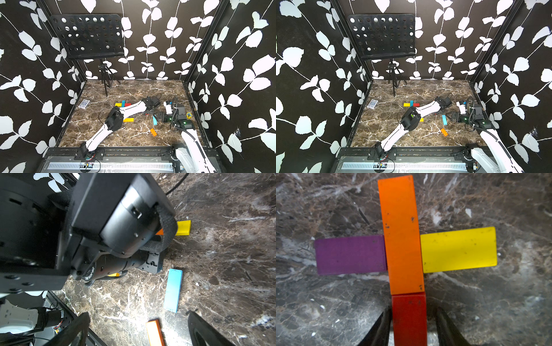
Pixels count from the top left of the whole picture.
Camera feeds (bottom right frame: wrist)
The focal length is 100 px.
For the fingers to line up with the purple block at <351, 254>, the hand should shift 5.0 centimeters to the left.
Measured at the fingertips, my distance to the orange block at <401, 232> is 7.1 centimeters.
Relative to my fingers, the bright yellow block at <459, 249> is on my right.
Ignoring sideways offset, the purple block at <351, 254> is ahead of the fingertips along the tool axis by 1.0 centimeters.
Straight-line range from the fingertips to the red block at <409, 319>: 1.4 centimeters.
